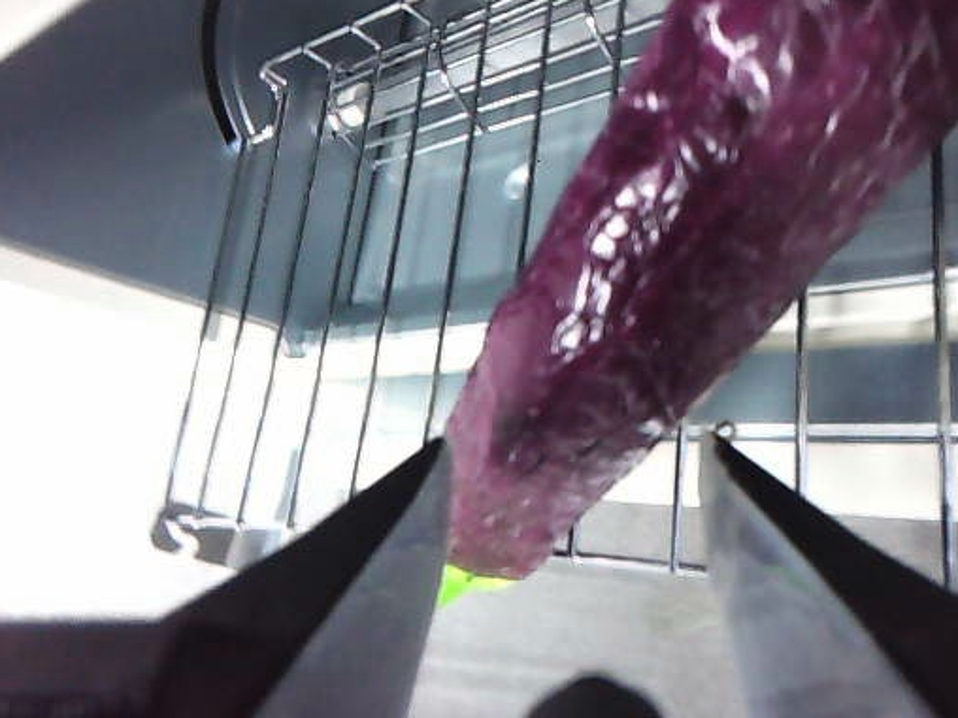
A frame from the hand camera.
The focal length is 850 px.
Prompt: Camera view: the eggplant at <757, 164> left or right of the gripper? Tell me briefly.
Response: With respect to the fingers, the eggplant at <757, 164> is located on the right.

Prompt: Depth estimate for the eggplant at <757, 164>, please. Tell me briefly.
Response: Seen from the camera, the eggplant at <757, 164> lies at a depth of 11 cm.

